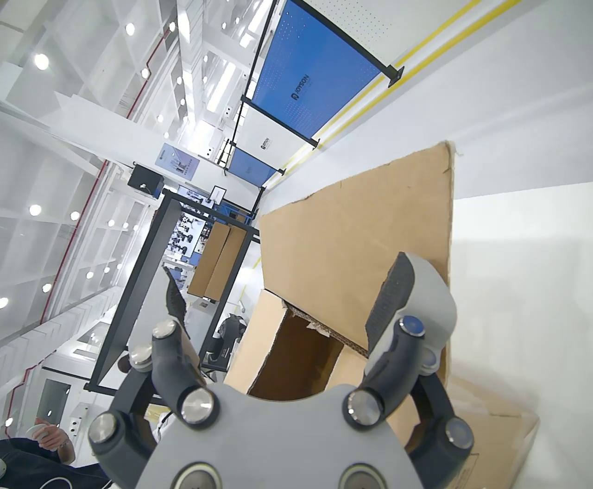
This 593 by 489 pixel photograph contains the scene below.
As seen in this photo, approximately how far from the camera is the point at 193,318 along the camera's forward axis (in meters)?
0.80

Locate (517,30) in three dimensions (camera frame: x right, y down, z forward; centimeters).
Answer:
(102.6, -96.9, 88.2)

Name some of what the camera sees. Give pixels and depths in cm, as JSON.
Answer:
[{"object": "blue wall panel", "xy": [319, 88], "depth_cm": 185.8}, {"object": "white board", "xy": [264, 140], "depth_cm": 267.2}]

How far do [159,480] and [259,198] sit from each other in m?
3.80

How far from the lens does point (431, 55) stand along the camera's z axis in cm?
139.2

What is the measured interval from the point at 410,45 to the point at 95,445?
7.727 feet

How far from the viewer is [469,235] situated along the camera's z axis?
0.28 metres

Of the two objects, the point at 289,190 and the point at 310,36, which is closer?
the point at 310,36

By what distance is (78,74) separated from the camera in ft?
10.47

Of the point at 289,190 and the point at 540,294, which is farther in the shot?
the point at 289,190

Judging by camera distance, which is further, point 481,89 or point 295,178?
point 295,178

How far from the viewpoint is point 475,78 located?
1012mm

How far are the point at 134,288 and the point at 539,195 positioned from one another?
0.99 m

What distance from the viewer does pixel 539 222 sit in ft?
0.70

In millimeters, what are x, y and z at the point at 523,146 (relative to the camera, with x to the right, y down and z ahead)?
(787, -327, 719)

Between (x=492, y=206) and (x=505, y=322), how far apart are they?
0.14 metres

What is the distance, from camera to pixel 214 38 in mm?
3838

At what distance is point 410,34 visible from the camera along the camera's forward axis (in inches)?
60.08
